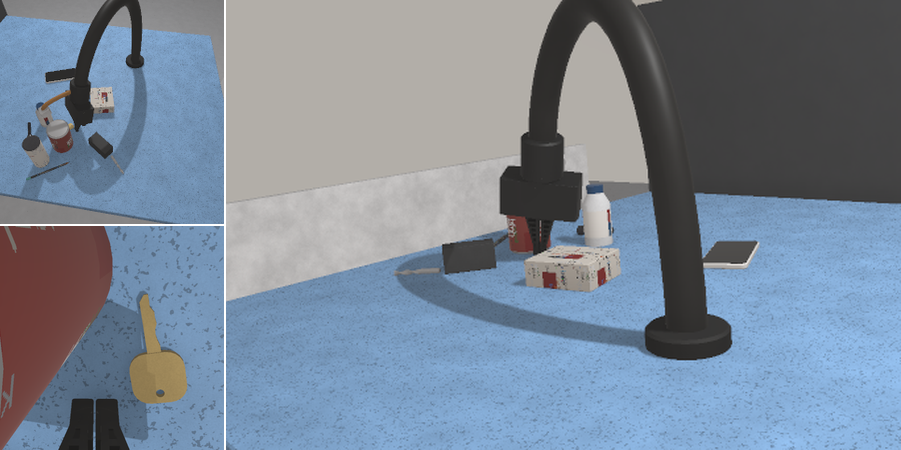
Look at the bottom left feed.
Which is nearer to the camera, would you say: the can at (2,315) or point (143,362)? The can at (2,315).
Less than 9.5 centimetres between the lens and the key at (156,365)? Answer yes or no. No.
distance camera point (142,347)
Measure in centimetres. 14.1 centimetres.
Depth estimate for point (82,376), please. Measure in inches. 5.9 inches.
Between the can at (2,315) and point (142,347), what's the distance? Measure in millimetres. 112 millimetres.
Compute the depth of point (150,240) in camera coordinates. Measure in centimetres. 12.6 centimetres.
